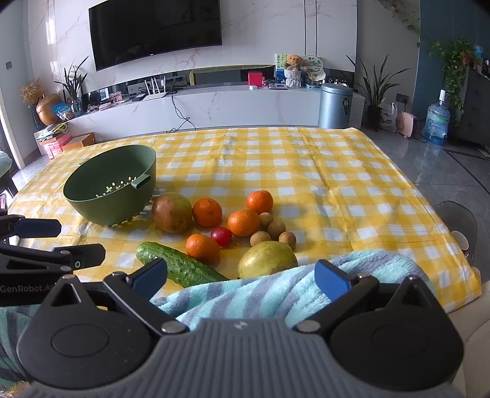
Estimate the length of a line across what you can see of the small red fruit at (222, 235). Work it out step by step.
True span ≈ 3.1 cm
Opposite edges: (214, 228), (230, 243)
Span in pixels = √((230 − 214)² + (243 − 228)²) = 22 px
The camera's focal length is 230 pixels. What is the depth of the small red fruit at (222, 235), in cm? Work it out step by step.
Distance = focal length × true span ÷ span in pixels = 230 × 3.1 ÷ 22 = 32.4 cm
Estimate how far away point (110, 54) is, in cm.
149.1
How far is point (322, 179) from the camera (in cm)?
45.2
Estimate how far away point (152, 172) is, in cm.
36.8
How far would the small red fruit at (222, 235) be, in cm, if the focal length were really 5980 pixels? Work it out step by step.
Distance = focal length × true span ÷ span in pixels = 5980 × 3.1 ÷ 22 = 842.6 cm
